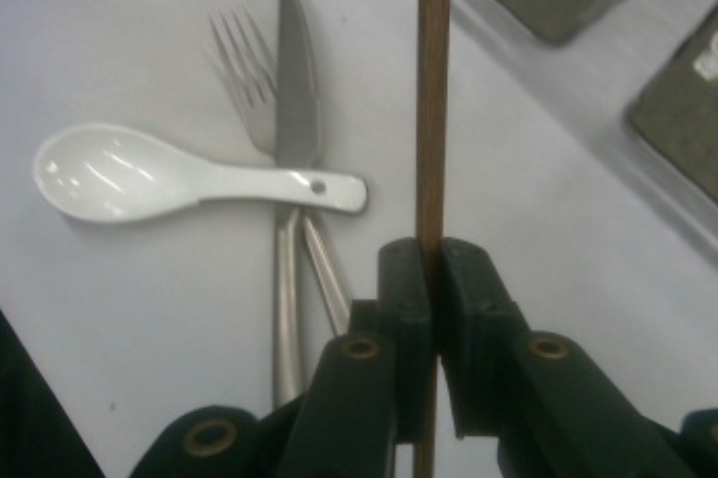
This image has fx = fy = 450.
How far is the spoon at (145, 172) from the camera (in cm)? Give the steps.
Actual span ≈ 12.2 cm
Endpoints: (34, 172), (336, 172)
Span in pixels = 336 - 34 = 302 px
Depth = focal length · actual span / span in pixels = 450 · 12.2 / 302 = 18.2 cm
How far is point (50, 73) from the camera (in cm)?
21.8
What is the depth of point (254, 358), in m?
0.184
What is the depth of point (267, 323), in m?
0.187
